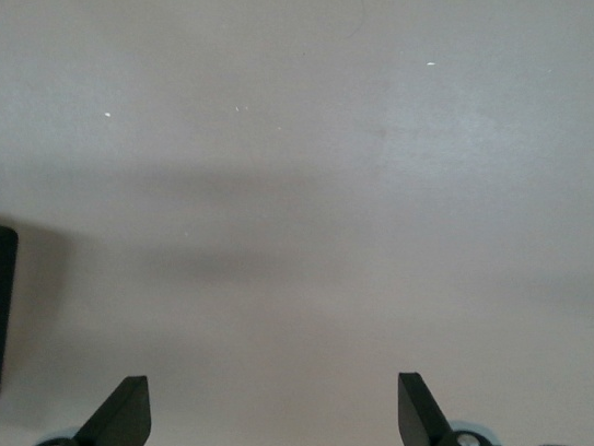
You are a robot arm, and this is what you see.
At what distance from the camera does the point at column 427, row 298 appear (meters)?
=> 0.45 m
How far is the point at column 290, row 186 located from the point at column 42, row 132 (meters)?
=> 0.27 m
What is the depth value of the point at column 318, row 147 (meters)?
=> 0.43 m
